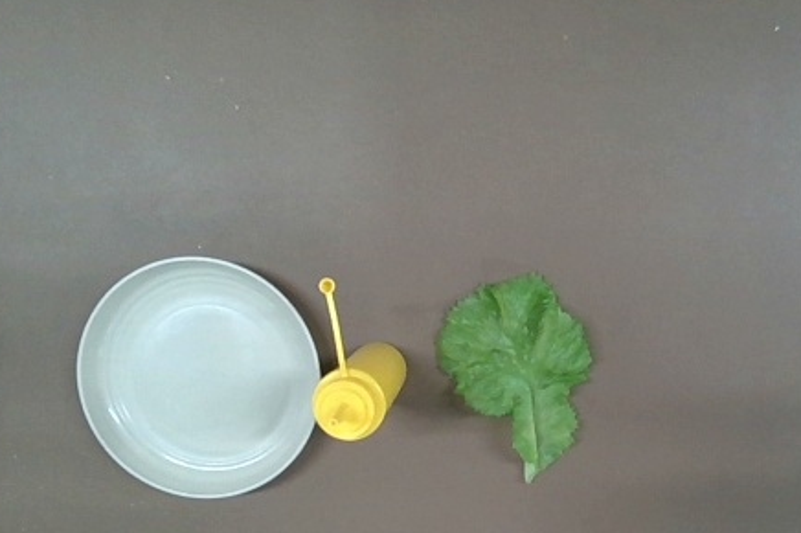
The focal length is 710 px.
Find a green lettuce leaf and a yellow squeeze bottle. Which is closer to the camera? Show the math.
Green lettuce leaf: at (515, 355), depth ~ 57.3 cm
Yellow squeeze bottle: at (355, 394), depth ~ 44.3 cm
Depths: 44.3 < 57.3
Closer to the camera: yellow squeeze bottle
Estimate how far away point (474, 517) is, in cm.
61.3
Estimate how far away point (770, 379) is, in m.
0.594
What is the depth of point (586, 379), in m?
0.593
